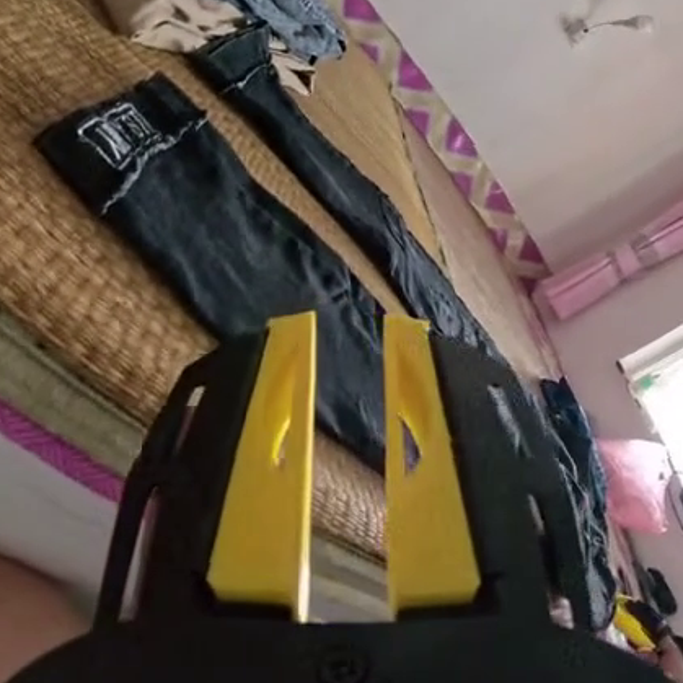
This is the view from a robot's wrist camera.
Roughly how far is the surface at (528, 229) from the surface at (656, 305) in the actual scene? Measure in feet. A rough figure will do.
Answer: 3ft
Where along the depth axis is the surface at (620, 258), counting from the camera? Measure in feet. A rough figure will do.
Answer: 7ft
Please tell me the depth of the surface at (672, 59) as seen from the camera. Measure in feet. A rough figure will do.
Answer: 5ft
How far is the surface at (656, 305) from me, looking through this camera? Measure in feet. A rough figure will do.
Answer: 7ft
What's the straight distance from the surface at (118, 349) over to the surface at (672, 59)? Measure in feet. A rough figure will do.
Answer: 9ft
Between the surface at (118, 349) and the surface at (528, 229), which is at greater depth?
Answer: the surface at (528, 229)
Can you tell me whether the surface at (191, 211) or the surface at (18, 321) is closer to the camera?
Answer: the surface at (18, 321)
